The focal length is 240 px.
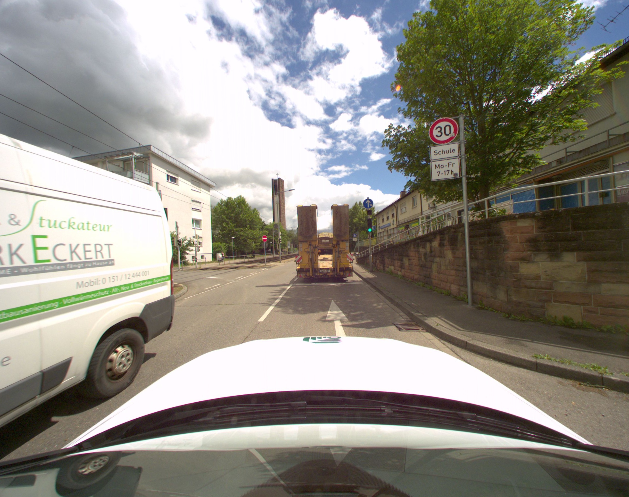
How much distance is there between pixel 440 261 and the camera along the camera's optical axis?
263 inches

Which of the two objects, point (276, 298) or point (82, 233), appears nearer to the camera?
point (82, 233)

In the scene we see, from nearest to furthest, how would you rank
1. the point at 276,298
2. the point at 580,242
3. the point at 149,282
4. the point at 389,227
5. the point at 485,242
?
1. the point at 149,282
2. the point at 580,242
3. the point at 485,242
4. the point at 276,298
5. the point at 389,227

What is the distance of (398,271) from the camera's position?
34.2ft

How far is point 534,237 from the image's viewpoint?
4002 millimetres

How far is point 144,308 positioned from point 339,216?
26.9 feet

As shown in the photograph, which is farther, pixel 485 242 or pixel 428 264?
pixel 428 264

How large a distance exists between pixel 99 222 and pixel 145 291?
38.0 inches

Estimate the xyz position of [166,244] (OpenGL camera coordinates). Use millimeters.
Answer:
(-2206, 34, -3411)

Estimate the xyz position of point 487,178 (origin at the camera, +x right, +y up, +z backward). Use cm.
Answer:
(561, 227, -783)

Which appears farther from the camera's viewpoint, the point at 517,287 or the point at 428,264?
the point at 428,264

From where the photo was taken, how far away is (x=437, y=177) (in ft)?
17.6

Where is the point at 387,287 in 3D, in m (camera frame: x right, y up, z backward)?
(2.36, -1.37, -8.06)

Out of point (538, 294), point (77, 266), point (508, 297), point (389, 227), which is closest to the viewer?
point (77, 266)

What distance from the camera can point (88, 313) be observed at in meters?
2.20

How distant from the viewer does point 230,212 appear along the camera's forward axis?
1867 inches

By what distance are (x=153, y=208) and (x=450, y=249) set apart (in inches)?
254

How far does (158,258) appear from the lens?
10.7 ft

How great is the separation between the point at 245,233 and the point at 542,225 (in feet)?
159

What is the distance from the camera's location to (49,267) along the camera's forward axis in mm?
1906

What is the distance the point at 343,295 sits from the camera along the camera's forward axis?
7.57m

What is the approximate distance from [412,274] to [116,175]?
8.67 m

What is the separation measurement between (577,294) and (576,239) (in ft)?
2.78
